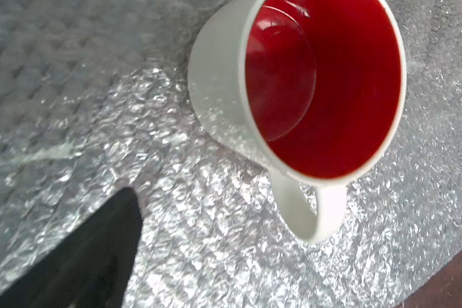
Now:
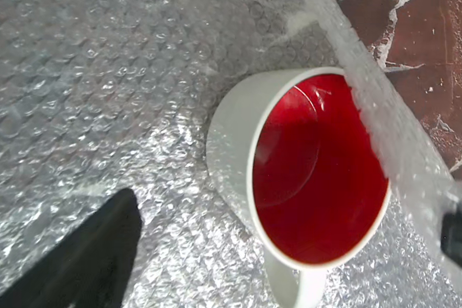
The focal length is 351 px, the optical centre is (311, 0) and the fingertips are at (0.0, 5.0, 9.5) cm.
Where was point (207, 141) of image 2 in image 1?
[188, 83]
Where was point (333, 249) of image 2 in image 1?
[354, 160]
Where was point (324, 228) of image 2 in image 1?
[339, 144]
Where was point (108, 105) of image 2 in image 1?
[60, 54]
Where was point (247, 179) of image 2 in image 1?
[244, 105]
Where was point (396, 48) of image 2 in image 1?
out of view
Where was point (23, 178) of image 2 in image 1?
out of view
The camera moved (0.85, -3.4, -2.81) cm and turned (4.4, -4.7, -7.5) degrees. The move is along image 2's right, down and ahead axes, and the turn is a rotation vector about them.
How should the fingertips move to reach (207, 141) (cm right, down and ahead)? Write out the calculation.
Match in image 1: (188, 83)
Lens distortion: small, but non-square pixels can throw off triangulation
Depth by eye ≈ 21.8 cm
Right of the camera ≈ -6.5 cm
Down from the camera ≈ 8.2 cm
From the fingertips = (right, down, depth) - fingertips = (-6.5, 8.2, 21.8) - (0.0, 5.0, 9.5) = (-6.5, 3.2, 12.3) cm
Between the fingers? no
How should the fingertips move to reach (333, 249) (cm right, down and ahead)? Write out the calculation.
Match in image 1: (354, 160)
Lens distortion: small, but non-square pixels can throw off triangulation
Depth by eye ≈ 17.0 cm
Right of the camera ≈ 1.1 cm
Down from the camera ≈ 11.3 cm
From the fingertips = (right, down, depth) - fingertips = (1.1, 11.3, 17.0) - (0.0, 5.0, 9.5) = (1.1, 6.3, 7.5) cm
Between the fingers? no
